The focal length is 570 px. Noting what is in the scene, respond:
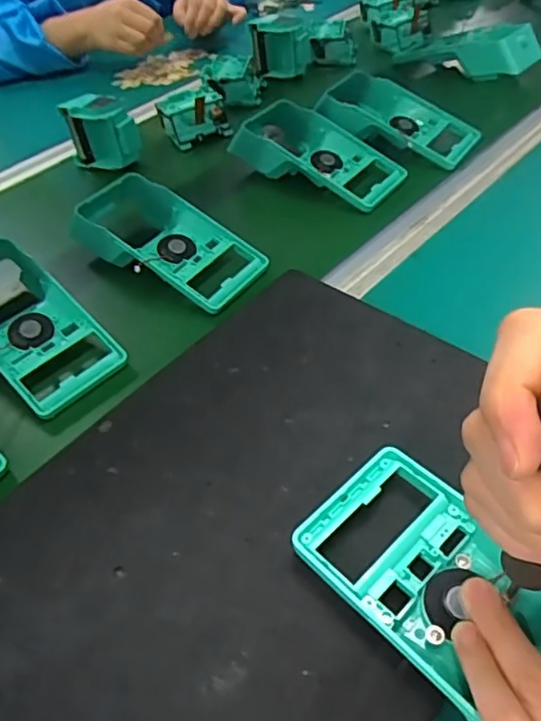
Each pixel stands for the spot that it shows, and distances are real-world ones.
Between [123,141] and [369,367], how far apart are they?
430 millimetres

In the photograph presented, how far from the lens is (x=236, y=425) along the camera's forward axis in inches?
14.18

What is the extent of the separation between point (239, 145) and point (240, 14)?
1.365ft

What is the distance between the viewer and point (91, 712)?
0.834ft

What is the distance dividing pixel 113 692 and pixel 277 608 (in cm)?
8.3

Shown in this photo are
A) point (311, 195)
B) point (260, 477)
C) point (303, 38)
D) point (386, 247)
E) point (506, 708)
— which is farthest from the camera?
point (303, 38)

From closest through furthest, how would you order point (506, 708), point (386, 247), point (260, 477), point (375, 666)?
point (506, 708), point (375, 666), point (260, 477), point (386, 247)

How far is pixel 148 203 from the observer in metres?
0.562

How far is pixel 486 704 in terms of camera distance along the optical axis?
220 mm

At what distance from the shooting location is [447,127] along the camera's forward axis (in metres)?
0.641

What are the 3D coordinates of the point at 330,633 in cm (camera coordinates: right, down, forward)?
(2.8, 13.0, 27.1)

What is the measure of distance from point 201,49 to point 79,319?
0.624m

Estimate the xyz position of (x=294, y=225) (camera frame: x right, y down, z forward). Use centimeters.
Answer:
(2.6, -14.3, 60.2)

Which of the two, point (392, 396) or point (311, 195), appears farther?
point (311, 195)

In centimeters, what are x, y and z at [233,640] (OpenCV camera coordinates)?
(-1.7, 13.3, 27.1)

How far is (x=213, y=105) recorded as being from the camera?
0.688m

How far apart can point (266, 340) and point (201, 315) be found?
9.7cm

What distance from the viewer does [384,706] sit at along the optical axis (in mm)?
250

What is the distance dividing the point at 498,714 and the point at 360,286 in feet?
1.107

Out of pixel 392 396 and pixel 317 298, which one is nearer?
pixel 392 396

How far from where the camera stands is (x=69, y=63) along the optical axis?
888 mm

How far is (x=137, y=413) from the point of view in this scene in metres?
0.369

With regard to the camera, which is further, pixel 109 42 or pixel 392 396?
pixel 109 42
